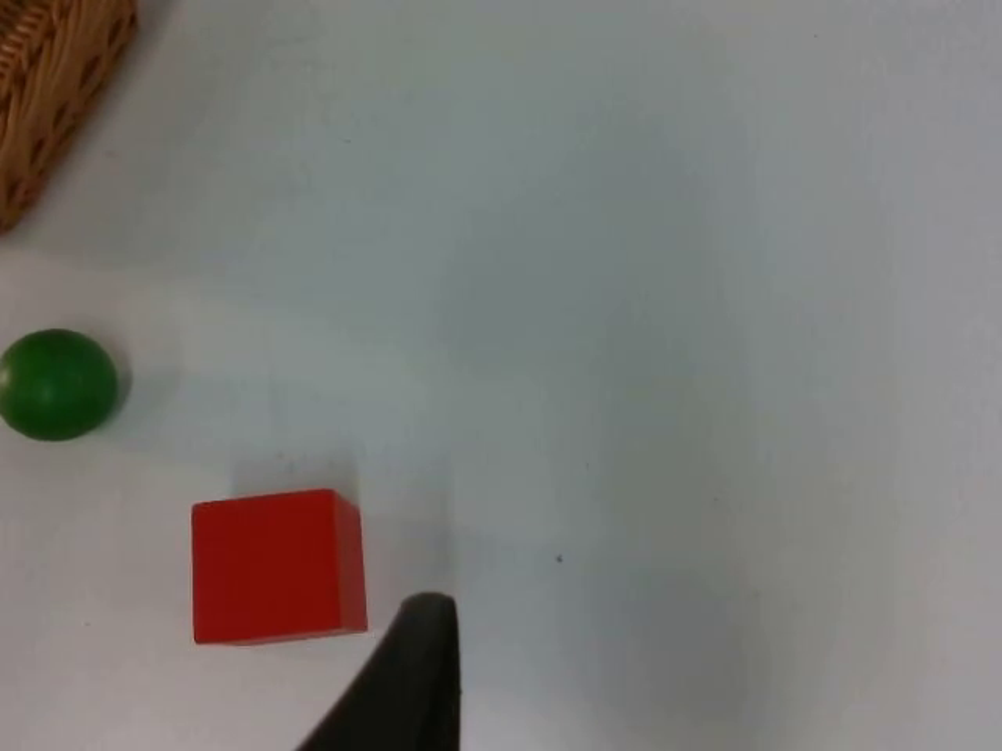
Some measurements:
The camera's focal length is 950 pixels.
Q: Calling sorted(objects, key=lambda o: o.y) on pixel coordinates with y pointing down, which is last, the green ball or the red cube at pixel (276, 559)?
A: The red cube.
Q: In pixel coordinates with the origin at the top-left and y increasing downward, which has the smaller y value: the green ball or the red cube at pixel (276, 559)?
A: The green ball.
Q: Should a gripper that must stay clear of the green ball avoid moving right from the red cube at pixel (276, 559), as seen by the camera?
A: No.
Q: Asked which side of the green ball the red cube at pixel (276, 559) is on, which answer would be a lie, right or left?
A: Left.
